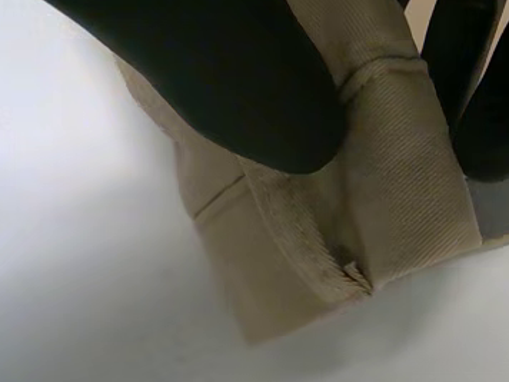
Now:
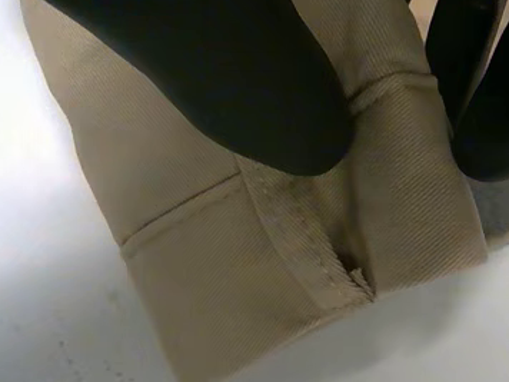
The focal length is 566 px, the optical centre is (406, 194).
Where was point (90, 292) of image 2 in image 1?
[157, 268]
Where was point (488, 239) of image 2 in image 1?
[484, 238]
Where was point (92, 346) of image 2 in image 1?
[158, 312]
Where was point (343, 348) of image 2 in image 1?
[359, 326]
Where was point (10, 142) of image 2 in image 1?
[95, 140]
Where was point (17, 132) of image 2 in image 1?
[100, 132]
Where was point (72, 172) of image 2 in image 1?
[143, 167]
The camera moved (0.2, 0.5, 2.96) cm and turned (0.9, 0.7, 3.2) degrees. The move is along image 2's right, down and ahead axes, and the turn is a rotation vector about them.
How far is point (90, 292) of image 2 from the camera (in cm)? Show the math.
Same point in image 1: (157, 268)
Lens distortion: small
Corrected for the turn = (157, 268) rotated by (-0.9, -0.7, -3.2) degrees = (153, 292)
Shift in x = 153 - 90 = 63 px
Pixels from centre = 153 - 406 = -253 px
Depth = (focal length × move right - pixels from centre × move ahead) / shift = (566 × 0.2 - (-253) × 2.96) / 63 = (113.2 - (-748.88)) / 63 = 862.08 / 63 = 13.7 cm
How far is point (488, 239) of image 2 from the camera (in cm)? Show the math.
Same point in image 1: (484, 238)
Lens distortion: small
Corrected for the turn = (484, 238) rotated by (-0.9, -0.7, -3.2) degrees = (480, 243)
Shift in x = 480 - 488 = -8 px, too small to triangulate
Depth ≈ 19.5 cm
